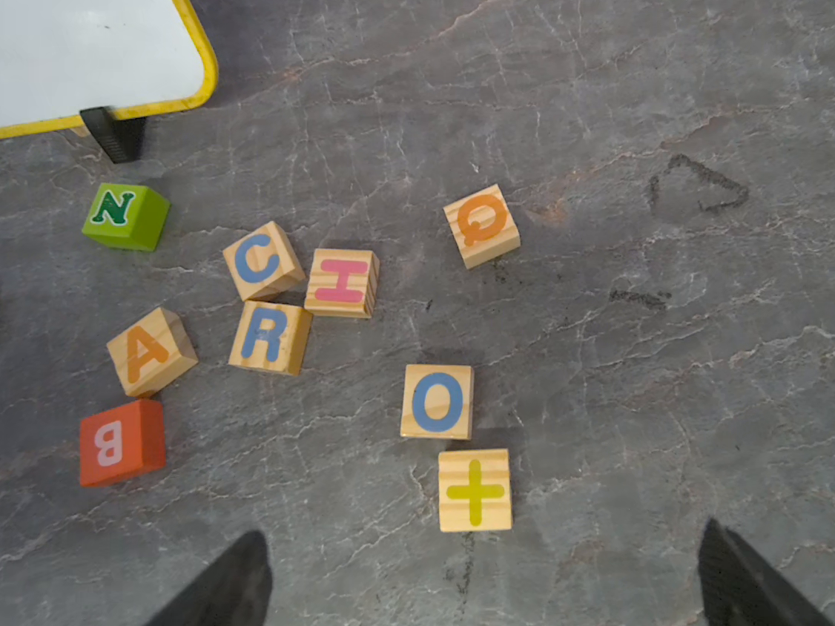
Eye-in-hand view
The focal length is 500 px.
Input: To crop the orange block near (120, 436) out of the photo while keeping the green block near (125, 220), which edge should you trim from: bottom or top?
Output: Bottom
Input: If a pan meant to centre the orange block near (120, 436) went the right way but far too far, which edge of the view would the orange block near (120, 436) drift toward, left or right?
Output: Right
